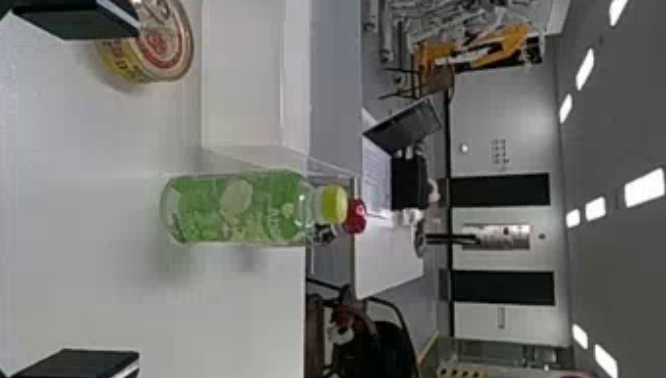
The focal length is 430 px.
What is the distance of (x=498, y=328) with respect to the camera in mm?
6605

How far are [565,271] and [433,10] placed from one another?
4.388 m

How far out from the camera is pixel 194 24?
41.1cm

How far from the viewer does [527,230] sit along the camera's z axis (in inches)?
256.45

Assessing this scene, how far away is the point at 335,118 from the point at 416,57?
5034 mm

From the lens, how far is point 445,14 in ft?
15.132

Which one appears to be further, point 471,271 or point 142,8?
point 471,271

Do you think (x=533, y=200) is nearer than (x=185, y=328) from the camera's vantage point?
No

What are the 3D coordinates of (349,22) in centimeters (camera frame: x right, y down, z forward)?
(2.6, -25.6, 65.4)

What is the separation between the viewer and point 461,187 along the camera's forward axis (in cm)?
682.3

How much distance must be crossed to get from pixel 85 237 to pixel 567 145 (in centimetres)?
718.5

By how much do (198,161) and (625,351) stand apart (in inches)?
237.78

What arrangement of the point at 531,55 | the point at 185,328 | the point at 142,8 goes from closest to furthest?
the point at 142,8 < the point at 185,328 < the point at 531,55

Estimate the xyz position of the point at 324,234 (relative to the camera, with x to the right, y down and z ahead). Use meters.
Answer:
(-0.009, 0.047, 0.448)

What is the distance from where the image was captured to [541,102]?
6.536 metres

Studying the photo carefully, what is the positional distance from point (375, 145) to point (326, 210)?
109.7 cm

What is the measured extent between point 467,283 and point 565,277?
1.454m

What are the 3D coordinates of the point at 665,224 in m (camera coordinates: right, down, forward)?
(3.150, 0.335, 3.909)

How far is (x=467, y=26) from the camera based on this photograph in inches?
190.13

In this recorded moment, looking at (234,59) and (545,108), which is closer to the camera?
(234,59)

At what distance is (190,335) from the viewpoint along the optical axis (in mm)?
390

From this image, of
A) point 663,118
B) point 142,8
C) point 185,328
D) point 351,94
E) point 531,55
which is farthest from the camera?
point 531,55

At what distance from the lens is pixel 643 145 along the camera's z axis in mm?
4383
